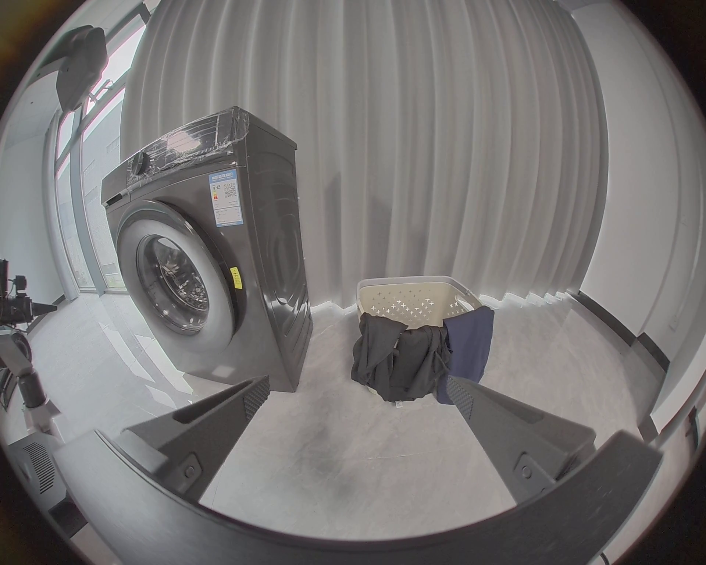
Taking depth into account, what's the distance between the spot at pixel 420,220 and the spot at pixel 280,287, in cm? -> 71.8
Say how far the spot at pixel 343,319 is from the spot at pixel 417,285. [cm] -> 48.8
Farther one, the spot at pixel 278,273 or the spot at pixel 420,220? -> spot at pixel 420,220
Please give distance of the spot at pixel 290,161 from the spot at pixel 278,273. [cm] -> 38.6
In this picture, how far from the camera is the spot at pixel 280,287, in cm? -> 52.8
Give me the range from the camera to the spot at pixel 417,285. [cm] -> 70.0
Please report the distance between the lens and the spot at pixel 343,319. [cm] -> 103.9
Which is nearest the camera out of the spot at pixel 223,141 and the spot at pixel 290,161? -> spot at pixel 223,141
